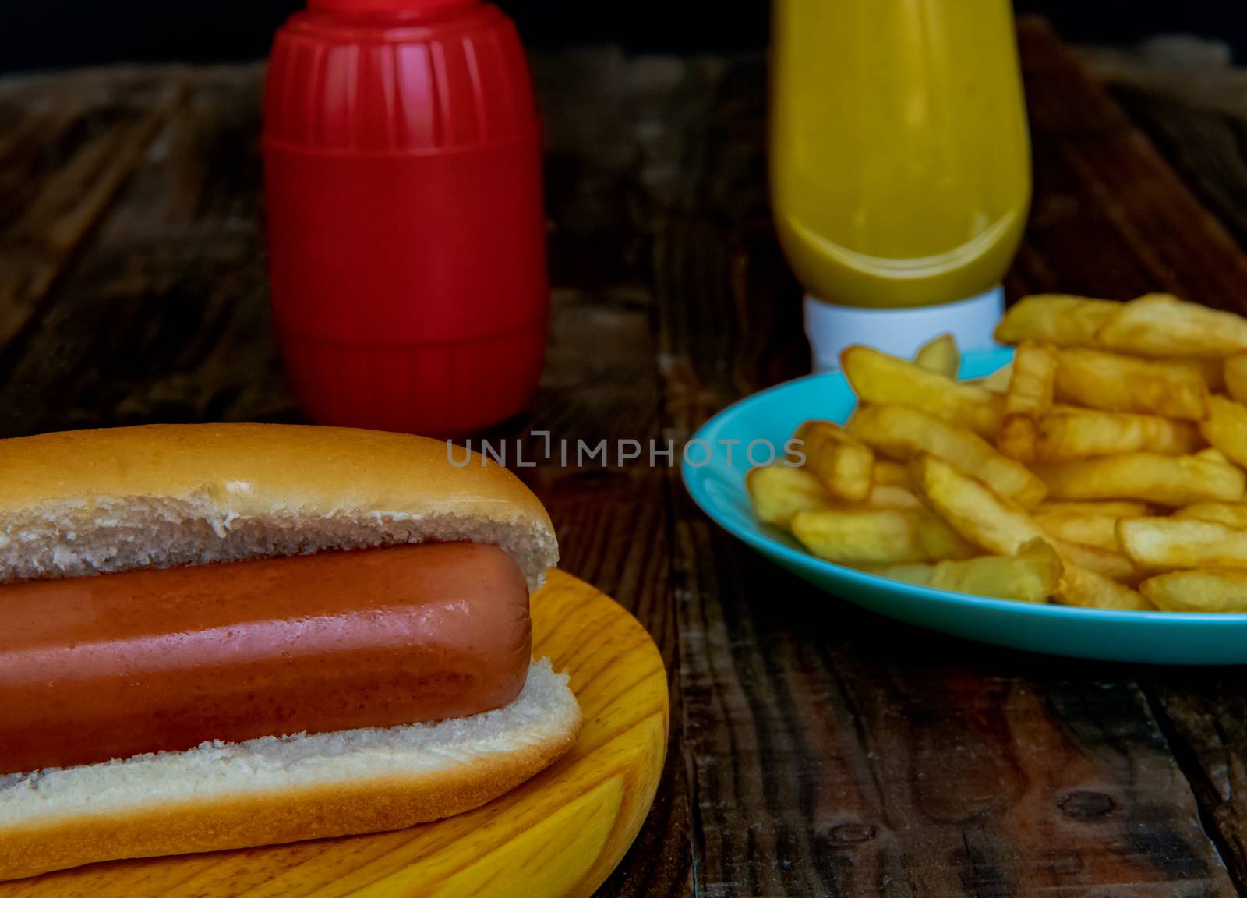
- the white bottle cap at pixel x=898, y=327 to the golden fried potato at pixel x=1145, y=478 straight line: 18.5 centimeters
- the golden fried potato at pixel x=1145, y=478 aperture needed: 1.1 centimeters
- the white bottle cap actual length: 6.1 centimeters
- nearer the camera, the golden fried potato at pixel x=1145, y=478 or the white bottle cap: the golden fried potato
